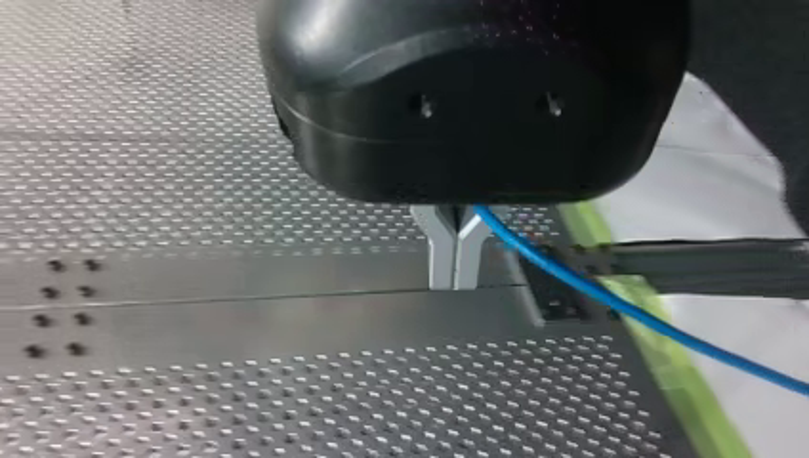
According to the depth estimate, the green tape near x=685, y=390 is 21.5 inches from the camera.
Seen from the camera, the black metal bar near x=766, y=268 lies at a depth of 27.2 inches.
